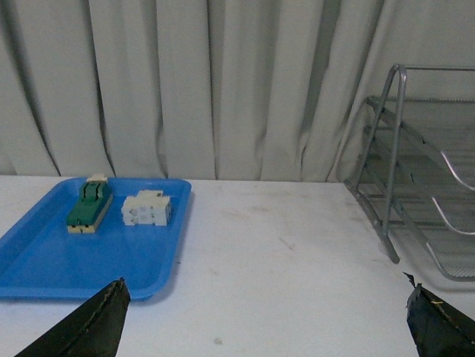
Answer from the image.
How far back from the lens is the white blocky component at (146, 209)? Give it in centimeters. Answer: 58.2 centimeters.
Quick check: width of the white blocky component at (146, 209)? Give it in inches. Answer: 3.2 inches.
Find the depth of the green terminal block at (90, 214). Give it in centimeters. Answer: 57.9 centimeters.
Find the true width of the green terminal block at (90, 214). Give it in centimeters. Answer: 5.3 centimeters.
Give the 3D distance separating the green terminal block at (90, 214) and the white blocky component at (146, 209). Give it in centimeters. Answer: 9.5 centimeters.
